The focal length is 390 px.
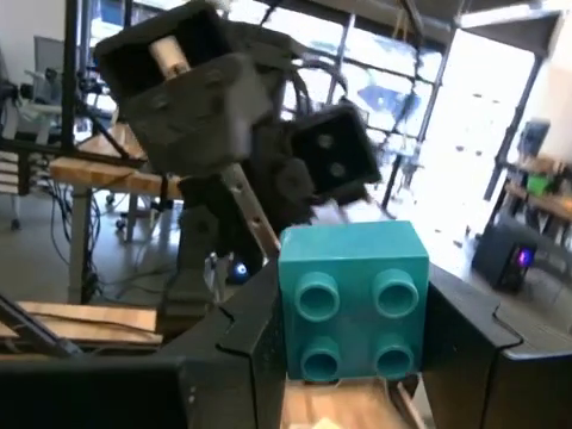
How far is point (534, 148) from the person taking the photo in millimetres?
4249

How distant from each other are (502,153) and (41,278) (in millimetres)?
4717

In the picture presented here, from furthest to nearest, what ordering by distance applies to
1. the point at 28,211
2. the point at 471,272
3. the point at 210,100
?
1. the point at 471,272
2. the point at 28,211
3. the point at 210,100

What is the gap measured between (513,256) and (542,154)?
1.737 meters

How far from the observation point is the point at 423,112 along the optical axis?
15.175 ft

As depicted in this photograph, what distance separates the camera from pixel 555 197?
339.3cm

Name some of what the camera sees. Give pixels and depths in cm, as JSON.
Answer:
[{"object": "teal block", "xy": [353, 297], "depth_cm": 8.2}]

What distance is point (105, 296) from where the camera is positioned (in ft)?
6.680

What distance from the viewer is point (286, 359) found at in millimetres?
89

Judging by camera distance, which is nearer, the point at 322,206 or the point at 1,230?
the point at 322,206

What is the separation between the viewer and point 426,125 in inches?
182.29

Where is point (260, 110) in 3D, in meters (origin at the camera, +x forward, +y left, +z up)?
(0.174, 0.011, 0.047)

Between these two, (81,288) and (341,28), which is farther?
(341,28)

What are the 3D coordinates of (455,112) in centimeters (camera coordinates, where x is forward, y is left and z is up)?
(459.1, -209.2, 125.6)

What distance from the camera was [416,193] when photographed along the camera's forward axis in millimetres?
4809

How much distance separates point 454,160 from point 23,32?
4.556 metres

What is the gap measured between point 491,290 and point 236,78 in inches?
148.22

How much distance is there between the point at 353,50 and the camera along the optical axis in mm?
4407
